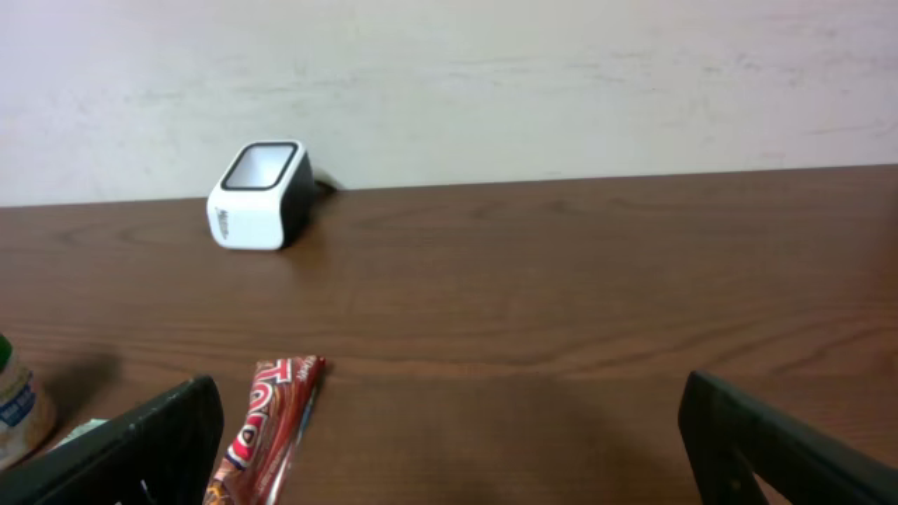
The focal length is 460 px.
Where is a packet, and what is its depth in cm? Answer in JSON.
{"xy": [254, 470], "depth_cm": 25.7}
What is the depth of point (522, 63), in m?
0.527
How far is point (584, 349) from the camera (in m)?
0.330
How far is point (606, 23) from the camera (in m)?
0.501
